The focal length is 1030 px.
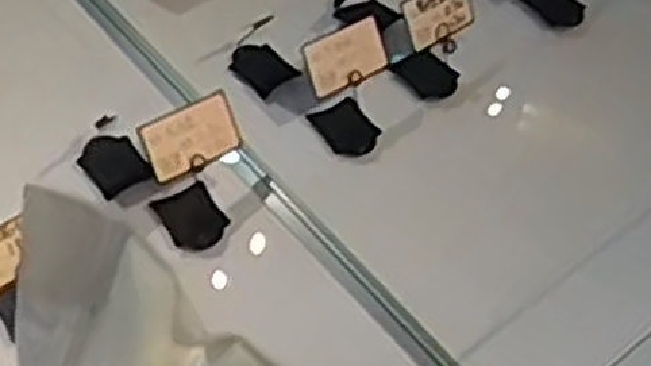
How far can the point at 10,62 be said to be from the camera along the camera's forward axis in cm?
108.4

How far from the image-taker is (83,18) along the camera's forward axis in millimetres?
1037

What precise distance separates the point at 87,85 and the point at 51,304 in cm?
74.9

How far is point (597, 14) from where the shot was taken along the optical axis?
112.5 centimetres

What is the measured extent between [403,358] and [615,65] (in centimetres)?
47.7

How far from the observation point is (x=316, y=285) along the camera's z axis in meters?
0.87

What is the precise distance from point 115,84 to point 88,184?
0.475 ft

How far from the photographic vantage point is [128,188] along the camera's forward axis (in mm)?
924

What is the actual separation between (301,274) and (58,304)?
0.56m

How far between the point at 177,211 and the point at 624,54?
21.61 inches

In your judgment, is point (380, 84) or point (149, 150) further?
point (380, 84)

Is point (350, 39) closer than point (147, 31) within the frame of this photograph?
Yes

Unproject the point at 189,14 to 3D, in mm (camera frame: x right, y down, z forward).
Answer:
(-137, -170, 1031)

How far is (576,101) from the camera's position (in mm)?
1114

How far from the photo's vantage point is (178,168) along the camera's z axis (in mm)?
847

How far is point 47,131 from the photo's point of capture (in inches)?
42.00

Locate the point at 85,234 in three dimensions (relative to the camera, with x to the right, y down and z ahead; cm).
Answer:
(-6.8, 1.5, 29.2)

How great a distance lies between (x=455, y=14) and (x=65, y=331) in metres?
0.73

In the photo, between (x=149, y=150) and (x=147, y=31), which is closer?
(x=149, y=150)

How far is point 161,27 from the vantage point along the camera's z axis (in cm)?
102.4

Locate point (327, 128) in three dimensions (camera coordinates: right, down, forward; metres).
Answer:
(0.001, -0.051, 0.975)
